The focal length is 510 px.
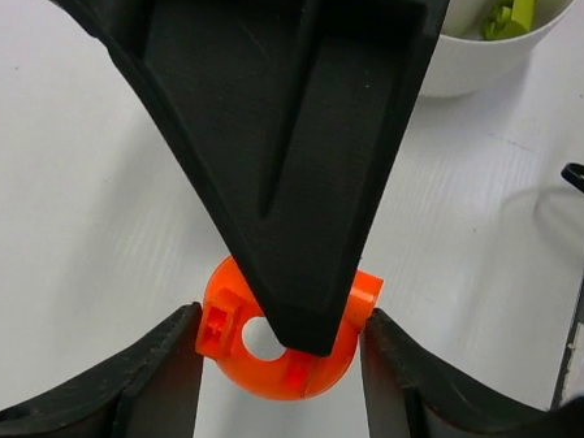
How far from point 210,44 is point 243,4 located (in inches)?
0.41

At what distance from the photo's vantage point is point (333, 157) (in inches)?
4.25

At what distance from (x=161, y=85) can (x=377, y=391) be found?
0.261 ft

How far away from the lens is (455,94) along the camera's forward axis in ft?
1.18

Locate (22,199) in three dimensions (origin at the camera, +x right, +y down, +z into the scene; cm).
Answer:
(-18.5, -1.3, 35.6)

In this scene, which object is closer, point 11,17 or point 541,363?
point 541,363

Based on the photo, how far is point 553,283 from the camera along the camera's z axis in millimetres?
356

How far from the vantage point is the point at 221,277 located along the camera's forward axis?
135 mm

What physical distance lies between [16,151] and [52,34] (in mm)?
91

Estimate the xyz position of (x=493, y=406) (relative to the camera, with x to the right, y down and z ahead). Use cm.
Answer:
(3.0, 2.8, 7.3)

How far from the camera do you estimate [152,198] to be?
359 millimetres

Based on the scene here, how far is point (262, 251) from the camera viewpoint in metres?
0.11

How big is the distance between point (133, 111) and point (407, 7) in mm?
310

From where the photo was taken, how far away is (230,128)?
109 mm

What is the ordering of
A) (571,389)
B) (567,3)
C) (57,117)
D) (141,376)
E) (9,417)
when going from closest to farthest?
(9,417)
(141,376)
(567,3)
(571,389)
(57,117)

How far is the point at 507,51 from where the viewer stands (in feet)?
0.98

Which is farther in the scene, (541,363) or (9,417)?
(541,363)

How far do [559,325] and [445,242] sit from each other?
100mm

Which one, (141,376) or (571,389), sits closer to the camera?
(141,376)

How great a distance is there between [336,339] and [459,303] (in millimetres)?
249

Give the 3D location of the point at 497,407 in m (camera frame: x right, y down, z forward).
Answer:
(0.030, 0.028, 0.072)

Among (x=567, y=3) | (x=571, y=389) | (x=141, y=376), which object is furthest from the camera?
(x=571, y=389)

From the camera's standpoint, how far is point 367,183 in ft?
0.35
